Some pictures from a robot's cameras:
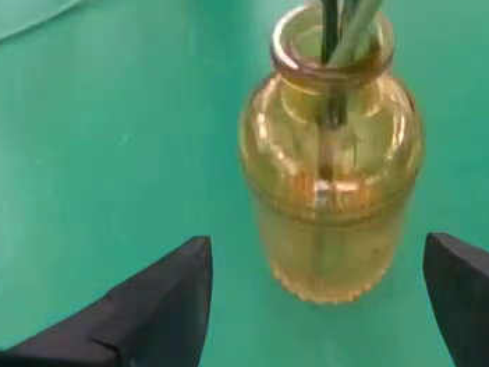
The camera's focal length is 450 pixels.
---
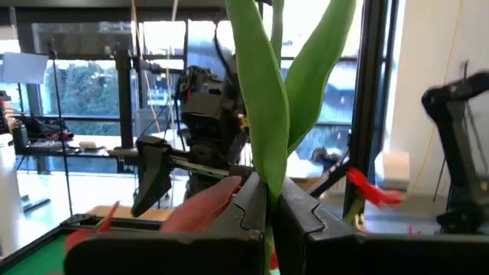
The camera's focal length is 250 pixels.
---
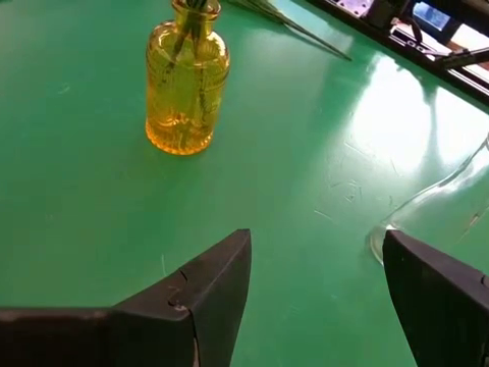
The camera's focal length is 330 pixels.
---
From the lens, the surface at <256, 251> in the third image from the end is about 22.9 cm away.
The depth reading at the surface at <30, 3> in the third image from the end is 39.6 cm.
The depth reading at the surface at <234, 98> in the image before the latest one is 29.5 cm.
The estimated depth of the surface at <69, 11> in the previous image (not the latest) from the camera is 311.6 cm.
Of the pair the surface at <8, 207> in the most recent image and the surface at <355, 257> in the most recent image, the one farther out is the surface at <355, 257> in the most recent image.
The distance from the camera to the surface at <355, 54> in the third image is 57.4 cm.
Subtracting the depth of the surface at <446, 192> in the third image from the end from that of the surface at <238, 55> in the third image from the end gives 8.6 cm.
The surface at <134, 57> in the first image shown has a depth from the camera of 33.2 cm.
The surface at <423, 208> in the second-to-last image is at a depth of 225.6 cm.
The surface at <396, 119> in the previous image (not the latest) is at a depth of 272.7 cm.
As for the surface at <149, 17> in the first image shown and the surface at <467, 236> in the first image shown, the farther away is the surface at <149, 17> in the first image shown.
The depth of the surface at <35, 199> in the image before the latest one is 283.1 cm.
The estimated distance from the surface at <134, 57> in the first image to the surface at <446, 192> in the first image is 23.3 cm.
